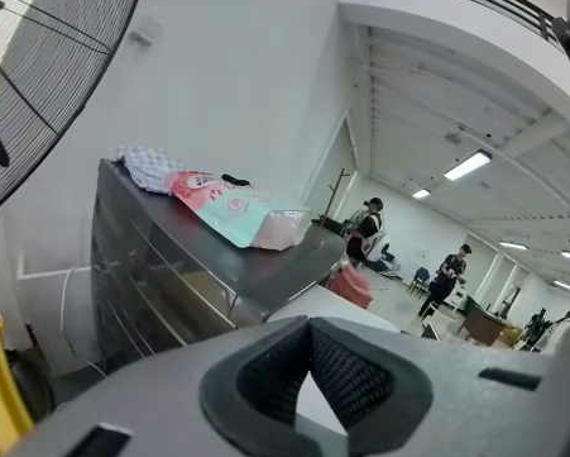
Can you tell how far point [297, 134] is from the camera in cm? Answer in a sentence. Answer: I'd estimate 149 cm.
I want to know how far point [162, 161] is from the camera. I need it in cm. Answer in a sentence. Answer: It's about 39 cm away.
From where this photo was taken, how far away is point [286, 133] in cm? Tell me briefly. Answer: Close to 135 cm.
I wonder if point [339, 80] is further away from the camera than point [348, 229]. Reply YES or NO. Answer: NO.
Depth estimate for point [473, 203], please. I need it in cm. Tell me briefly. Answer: About 312 cm from the camera.
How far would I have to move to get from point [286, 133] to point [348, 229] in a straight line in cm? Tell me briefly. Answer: Looks like 182 cm.
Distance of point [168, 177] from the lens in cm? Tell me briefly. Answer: Around 33 cm.
